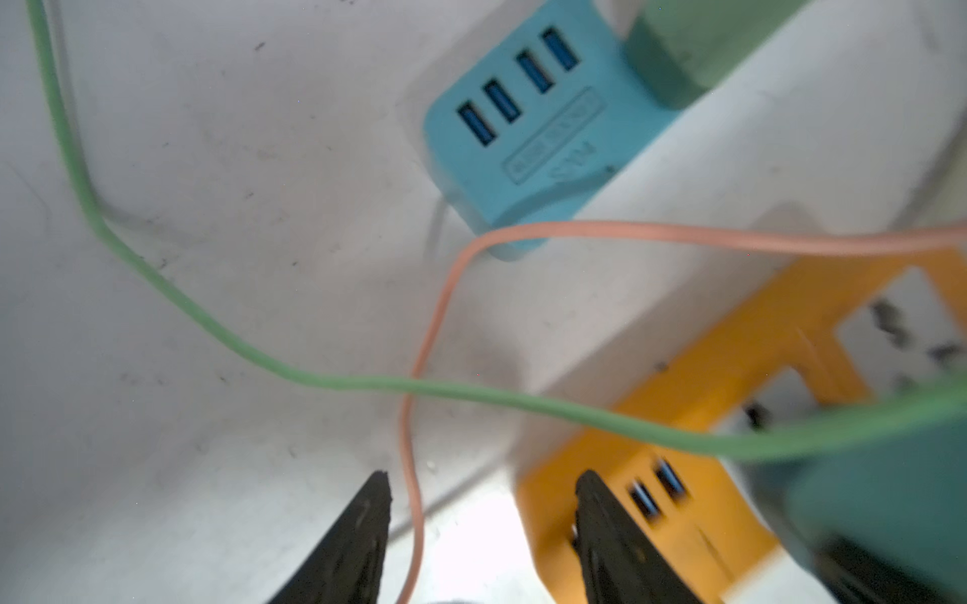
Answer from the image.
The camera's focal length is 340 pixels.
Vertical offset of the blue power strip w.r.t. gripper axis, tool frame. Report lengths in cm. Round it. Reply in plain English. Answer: Seen from the wrist camera, the blue power strip sits off the gripper axis vertically, at 9 cm up.
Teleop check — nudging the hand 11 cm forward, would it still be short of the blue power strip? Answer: no
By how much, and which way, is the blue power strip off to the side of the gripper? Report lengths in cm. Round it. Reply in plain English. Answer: Centering the tool tip on the blue power strip calls for a sideways translation of 2 cm to the right.
